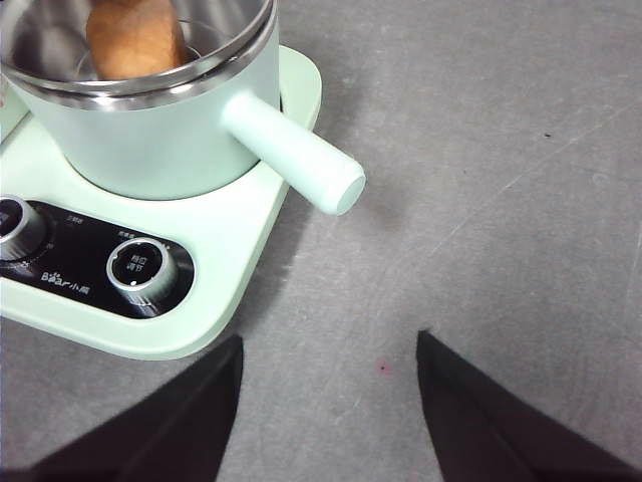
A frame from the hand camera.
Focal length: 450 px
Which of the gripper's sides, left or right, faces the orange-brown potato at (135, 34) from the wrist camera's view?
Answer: left
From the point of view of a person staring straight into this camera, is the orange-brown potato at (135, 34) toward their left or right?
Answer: right
